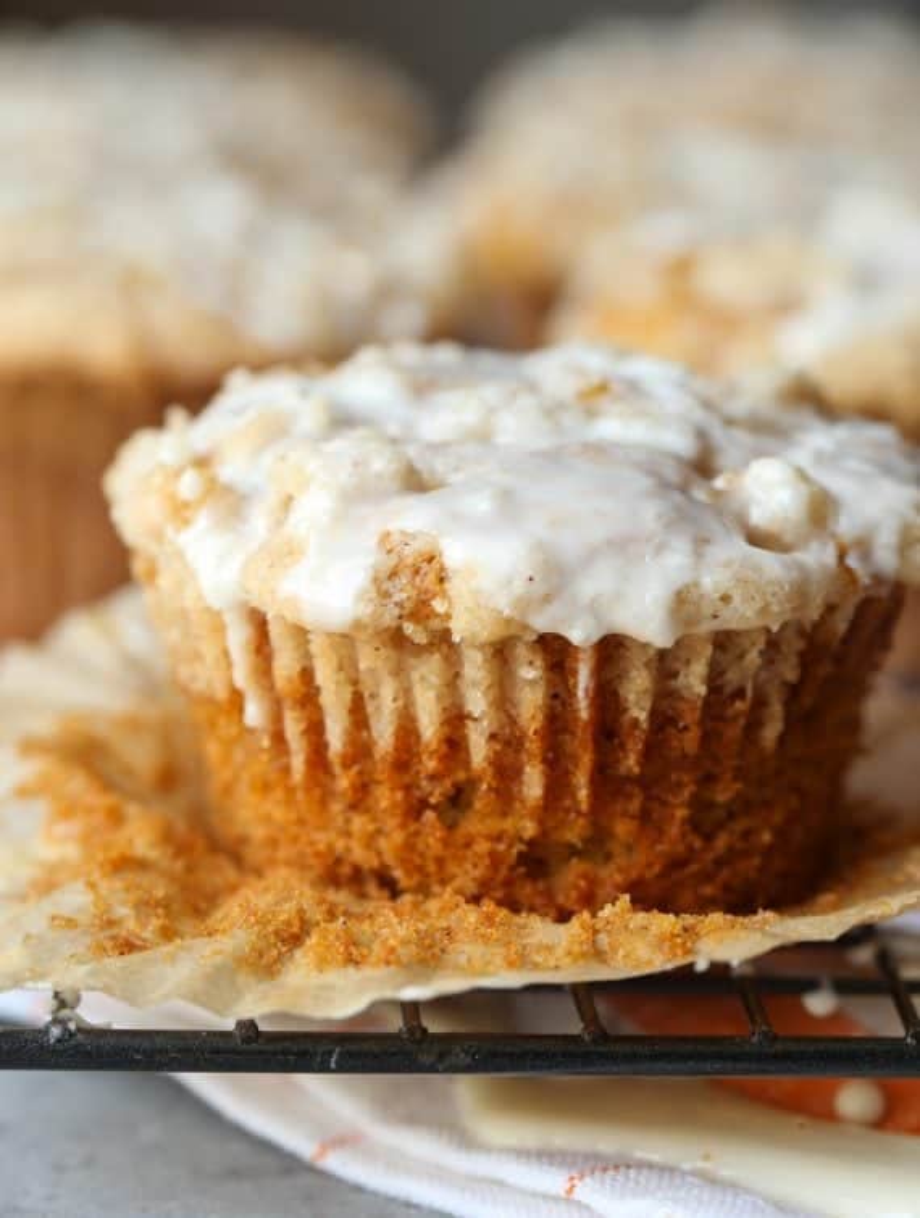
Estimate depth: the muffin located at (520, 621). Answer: The muffin located at (520, 621) sits about 24.9 centimeters away.
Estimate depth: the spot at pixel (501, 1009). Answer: The spot at pixel (501, 1009) sits about 27.4 centimeters away.
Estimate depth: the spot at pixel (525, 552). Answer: The spot at pixel (525, 552) sits about 24.7 centimeters away.
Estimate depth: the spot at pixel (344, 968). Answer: The spot at pixel (344, 968) sits about 24.2 centimeters away.
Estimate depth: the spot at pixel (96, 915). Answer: The spot at pixel (96, 915) sits about 25.5 centimeters away.
